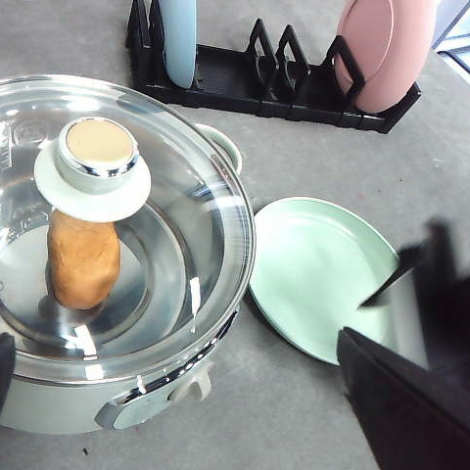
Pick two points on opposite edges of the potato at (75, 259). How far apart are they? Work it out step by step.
Actual size ≈ 5.3 cm
Endpoints: (48, 258), (119, 262)
Apparent size = sqrt((119 - 48)^2 + (262 - 258)^2) = 71 px
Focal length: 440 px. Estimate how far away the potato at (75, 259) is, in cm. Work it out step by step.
Distance = focal length * actual size / apparent size = 440 * 5.3 / 71 = 32.8 cm
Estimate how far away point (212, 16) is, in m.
0.756
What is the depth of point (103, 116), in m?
0.375
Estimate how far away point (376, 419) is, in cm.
10.0
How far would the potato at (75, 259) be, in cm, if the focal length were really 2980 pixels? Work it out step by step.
Distance = focal length * actual size / apparent size = 2980 * 5.3 / 71 = 222.5 cm
